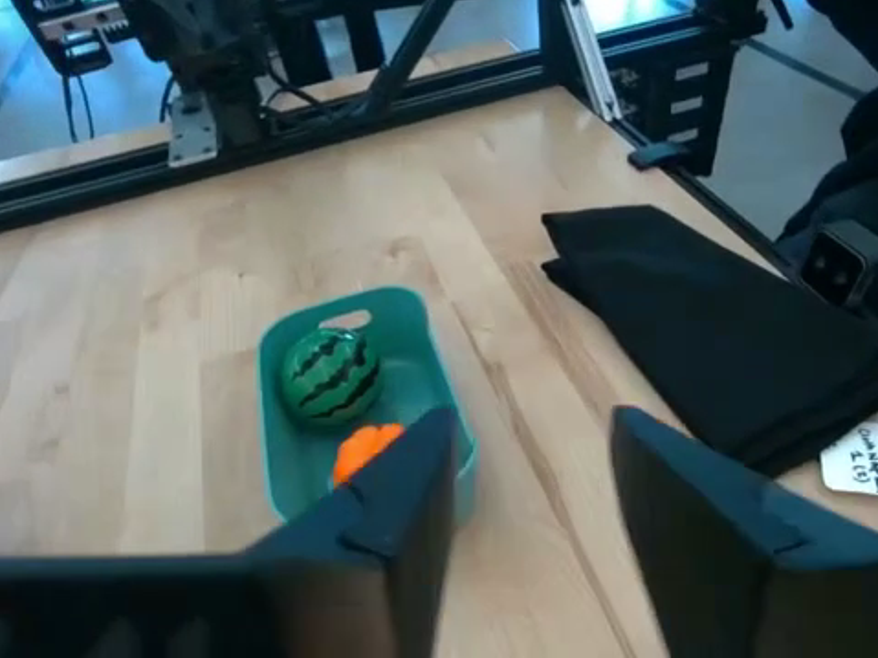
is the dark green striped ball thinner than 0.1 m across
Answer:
yes
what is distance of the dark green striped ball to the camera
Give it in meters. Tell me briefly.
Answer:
Close to 0.326 m.
